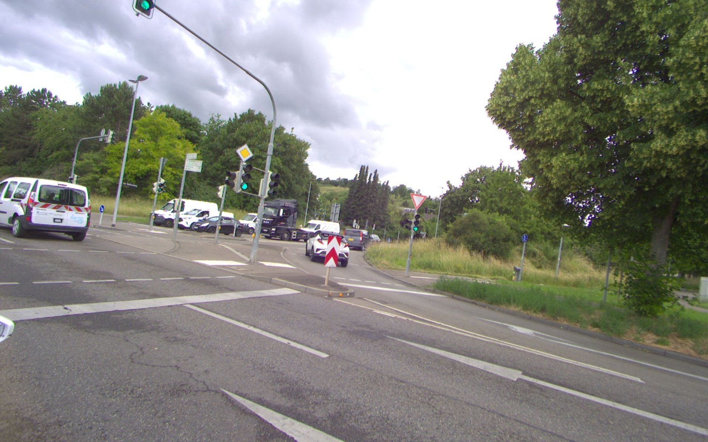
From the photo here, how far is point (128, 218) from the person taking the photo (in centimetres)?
3221

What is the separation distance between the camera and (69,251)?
9.71 metres

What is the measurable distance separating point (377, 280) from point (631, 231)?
332 inches

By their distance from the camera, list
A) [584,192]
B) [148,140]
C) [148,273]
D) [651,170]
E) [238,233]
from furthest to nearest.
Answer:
1. [148,140]
2. [238,233]
3. [584,192]
4. [651,170]
5. [148,273]

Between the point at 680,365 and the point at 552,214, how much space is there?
226 inches

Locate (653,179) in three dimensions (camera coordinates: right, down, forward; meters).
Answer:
(7.45, -1.24, 9.09)

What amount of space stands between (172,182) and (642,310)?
50.0 metres

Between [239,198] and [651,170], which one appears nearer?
[651,170]

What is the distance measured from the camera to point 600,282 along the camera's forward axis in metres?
25.1

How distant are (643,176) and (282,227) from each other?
27.6 metres

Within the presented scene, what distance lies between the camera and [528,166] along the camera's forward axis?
529 inches

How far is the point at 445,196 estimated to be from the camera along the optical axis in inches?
1797

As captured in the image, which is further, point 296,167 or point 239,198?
point 296,167

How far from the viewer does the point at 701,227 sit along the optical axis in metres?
9.55

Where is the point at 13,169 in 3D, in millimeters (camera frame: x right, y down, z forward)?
(-49727, -8530, 52903)

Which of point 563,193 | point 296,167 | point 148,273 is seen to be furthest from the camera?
point 296,167

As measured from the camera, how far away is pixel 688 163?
7.45 m

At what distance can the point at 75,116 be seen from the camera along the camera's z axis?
53.9 metres

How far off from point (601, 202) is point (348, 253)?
9975mm

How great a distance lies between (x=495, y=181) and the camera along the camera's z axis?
34793 millimetres

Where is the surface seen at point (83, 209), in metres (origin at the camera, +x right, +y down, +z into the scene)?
(-8.42, -0.63, 11.25)

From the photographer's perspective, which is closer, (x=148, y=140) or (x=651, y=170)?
(x=651, y=170)

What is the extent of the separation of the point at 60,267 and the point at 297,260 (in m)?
9.88
